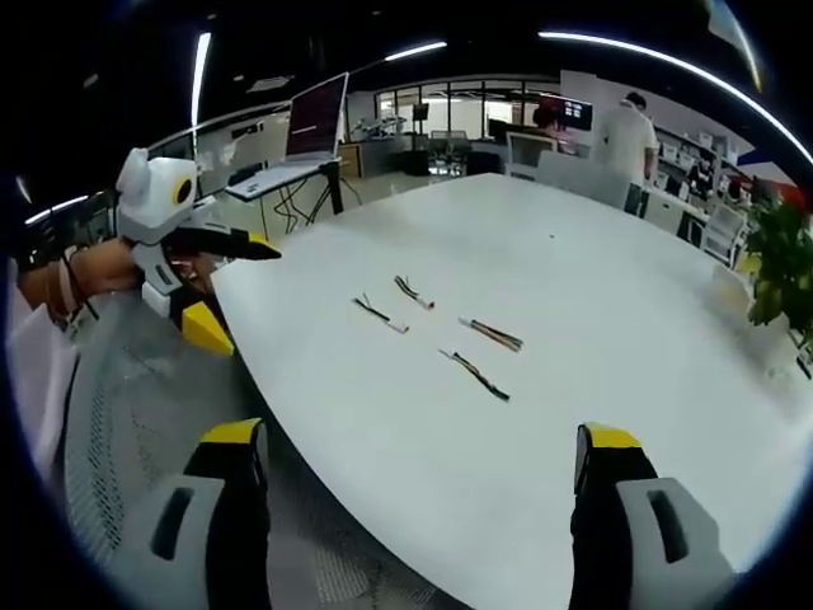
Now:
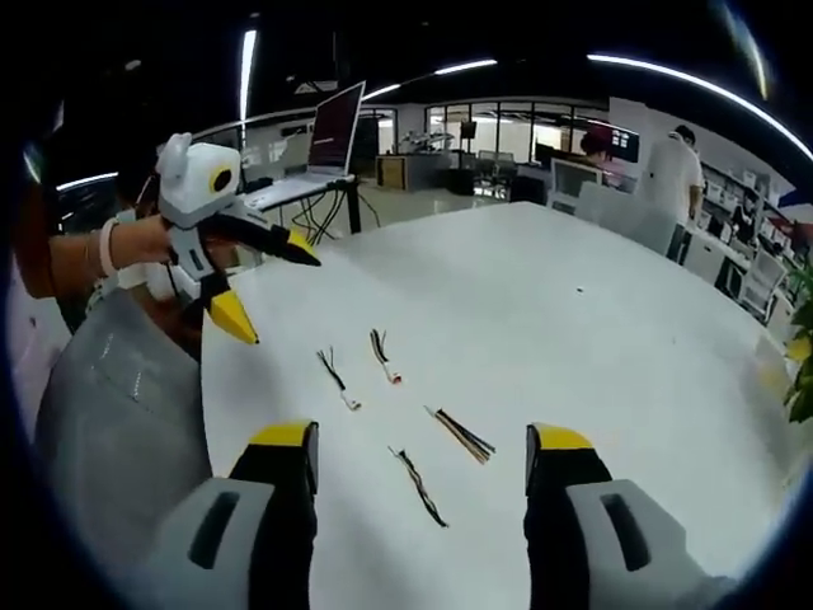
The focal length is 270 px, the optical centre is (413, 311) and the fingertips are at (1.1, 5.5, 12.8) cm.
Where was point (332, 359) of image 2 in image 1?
[368, 301]
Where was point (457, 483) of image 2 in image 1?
[504, 368]
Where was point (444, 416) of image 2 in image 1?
[477, 323]
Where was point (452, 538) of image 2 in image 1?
[516, 408]
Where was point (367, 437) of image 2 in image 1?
[420, 349]
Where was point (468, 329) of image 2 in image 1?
[472, 267]
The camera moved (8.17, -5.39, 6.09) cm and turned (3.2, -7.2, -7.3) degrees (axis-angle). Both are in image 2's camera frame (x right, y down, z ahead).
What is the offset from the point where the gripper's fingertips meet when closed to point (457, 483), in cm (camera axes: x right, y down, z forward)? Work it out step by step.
In image 1: (504, 368)
Lens distortion: too large to triangulate
Estimated depth ≈ 18.6 cm
Right of the camera ≈ 3.7 cm
Down from the camera ≈ 14.1 cm
Offset = (right, down, depth) - fingertips = (3.7, 14.1, 18.6) - (1.1, 5.5, 12.8) = (2.6, 8.6, 5.8) cm
Between the fingers? no
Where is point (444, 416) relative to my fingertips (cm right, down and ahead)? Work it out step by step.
In image 1: (477, 323)
Lens distortion: small
With the camera's turn undone = (477, 323) rotated by (-3.2, 7.2, 7.3) degrees = (511, 350)
Disparity in x = 511 - 444 = 67 px
Pixels from centre = 511 - 413 = 98 px
Depth = (focal length * move right - pixels from centre * move ahead) / disparity = (270 * 8.17 - 98 * 6.09) / 67 = (2205.9 - 596.82) / 67 = 1609.08 / 67 = 24.0 cm
Right of the camera ≈ 2.9 cm
Down from the camera ≈ 9.9 cm
Offset = (right, down, depth) - fingertips = (2.9, 9.9, 24.0) - (1.1, 5.5, 12.8) = (1.8, 4.4, 11.2) cm
Between the fingers? no
